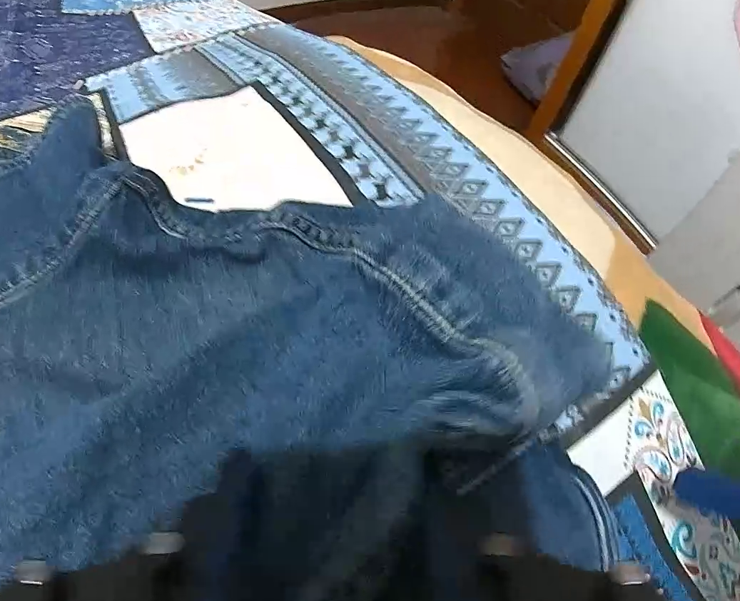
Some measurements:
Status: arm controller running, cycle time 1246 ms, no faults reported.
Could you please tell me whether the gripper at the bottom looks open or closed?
It appears to be open.
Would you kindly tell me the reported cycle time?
The reported cycle time is 1246 ms.
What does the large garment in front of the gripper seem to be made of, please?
Denim fabric.
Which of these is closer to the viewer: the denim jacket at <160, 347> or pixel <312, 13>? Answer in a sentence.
For the denim jacket at <160, 347> versus pixel <312, 13>, closer to the camera is the denim jacket at <160, 347>.
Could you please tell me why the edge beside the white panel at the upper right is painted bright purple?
That edge isn't purple; it is an orange-brown color.
